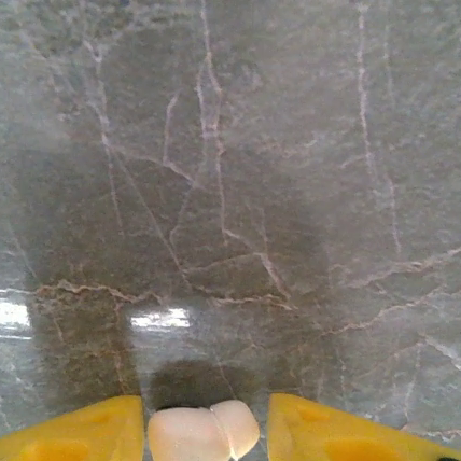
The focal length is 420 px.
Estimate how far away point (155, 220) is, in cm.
7.2
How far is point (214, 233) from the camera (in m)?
0.07
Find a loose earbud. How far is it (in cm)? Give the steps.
Location: (195, 451)
Edge pixels: (153, 460), (255, 443)
Size in the image = √((255 - 153)² + (460 - 443)²) = 103 px
Actual size ≈ 2.2 cm
Depth = focal length · actual size / size in the image = 420 · 2.2 / 103 = 9.0 cm
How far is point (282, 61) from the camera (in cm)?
6.2
